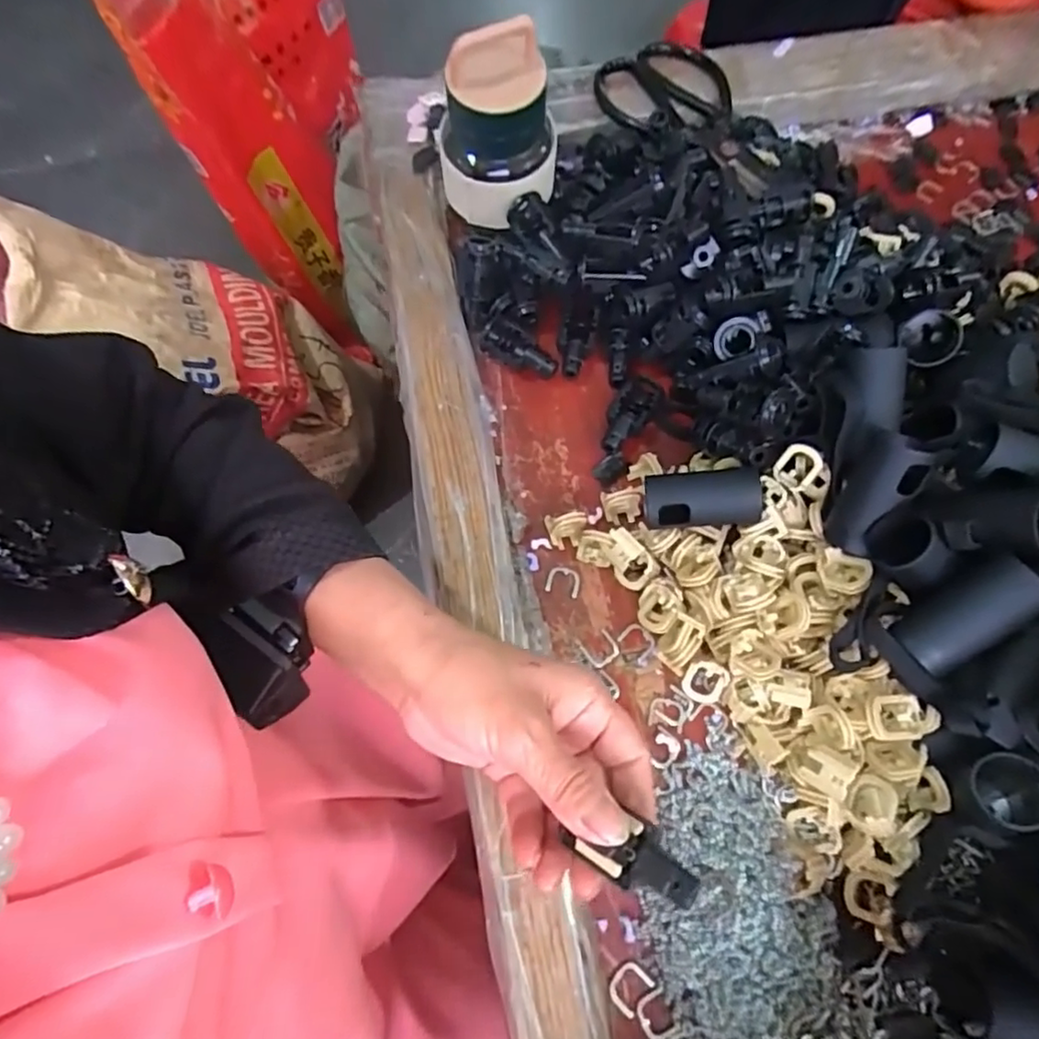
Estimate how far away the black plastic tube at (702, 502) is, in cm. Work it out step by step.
Edge pixels: (643, 499), (762, 496)
Real size ~ 6.6 cm
Size in the image = sqrt((762 - 643)**2 + (499 - 496)**2) = 119 px
Focal length ~ 620 px
Distance from the camera = focal length * real size / size in the image = 620 * 6.6 / 119 = 34.4 cm
